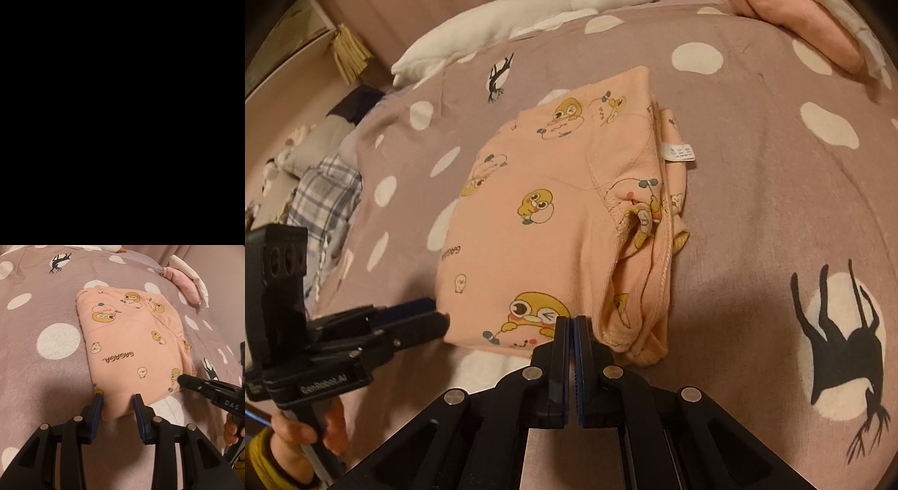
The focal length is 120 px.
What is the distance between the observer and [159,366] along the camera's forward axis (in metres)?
0.142

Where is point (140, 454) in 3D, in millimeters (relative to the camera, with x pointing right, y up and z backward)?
(20, -97, -102)

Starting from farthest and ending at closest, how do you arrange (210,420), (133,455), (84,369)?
(210,420) > (84,369) > (133,455)

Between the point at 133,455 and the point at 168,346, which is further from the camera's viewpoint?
the point at 168,346

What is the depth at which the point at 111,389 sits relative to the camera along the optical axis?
0.119 m

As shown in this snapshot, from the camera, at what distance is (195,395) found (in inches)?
6.78

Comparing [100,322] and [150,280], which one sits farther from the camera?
[150,280]

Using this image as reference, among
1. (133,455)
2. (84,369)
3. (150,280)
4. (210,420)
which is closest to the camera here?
(133,455)

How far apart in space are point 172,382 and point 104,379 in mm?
91

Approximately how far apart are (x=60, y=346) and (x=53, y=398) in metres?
0.071

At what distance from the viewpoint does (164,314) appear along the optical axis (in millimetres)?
200

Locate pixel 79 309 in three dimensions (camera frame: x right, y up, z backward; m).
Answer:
(-0.072, 0.097, -0.167)

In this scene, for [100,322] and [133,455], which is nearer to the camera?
[133,455]

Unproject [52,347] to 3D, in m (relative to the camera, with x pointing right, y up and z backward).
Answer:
(-0.094, 0.027, -0.135)

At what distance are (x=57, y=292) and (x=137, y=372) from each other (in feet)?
0.820

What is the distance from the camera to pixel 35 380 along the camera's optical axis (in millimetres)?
105

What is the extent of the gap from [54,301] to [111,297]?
11.8 cm

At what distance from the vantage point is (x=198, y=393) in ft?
0.584

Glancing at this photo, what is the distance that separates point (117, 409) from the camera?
0.114m

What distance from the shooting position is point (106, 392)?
0.389 feet

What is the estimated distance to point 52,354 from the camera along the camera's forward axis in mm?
130

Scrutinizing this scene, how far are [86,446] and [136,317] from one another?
189 mm

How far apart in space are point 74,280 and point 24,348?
0.227 metres
